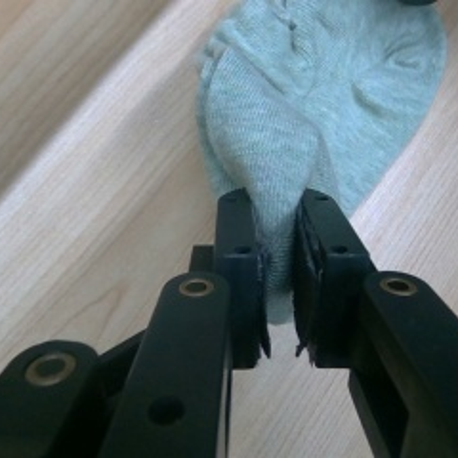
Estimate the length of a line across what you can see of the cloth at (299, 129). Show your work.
Actual size ≈ 7.9 cm
Edges: (203, 65), (377, 182)
Apparent size = sqrt((377 - 203)^2 + (182 - 65)^2) = 210 px
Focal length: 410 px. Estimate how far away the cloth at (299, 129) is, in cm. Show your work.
Depth = focal length * actual size / apparent size = 410 * 7.9 / 210 = 15.4 cm
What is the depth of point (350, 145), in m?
0.156
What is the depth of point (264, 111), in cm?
12.4
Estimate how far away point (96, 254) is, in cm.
13.9
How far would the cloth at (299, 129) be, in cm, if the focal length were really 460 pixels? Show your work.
Depth = focal length * actual size / apparent size = 460 * 7.9 / 210 = 17.3 cm
